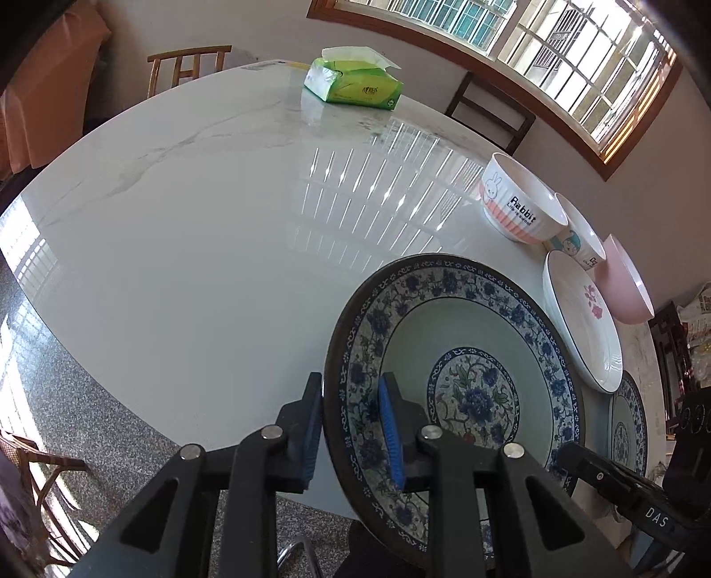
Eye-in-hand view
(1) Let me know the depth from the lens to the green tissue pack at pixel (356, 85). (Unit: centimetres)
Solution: 30.5 centimetres
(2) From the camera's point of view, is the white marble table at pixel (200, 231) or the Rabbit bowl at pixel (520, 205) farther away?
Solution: The Rabbit bowl
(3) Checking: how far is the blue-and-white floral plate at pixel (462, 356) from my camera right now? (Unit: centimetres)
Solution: 15.6 centimetres
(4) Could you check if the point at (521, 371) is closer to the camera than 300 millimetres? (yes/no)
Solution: Yes
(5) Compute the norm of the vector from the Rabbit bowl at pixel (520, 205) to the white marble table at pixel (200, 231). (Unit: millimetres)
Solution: 272 millimetres
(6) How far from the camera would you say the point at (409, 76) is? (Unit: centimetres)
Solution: 78.2 centimetres
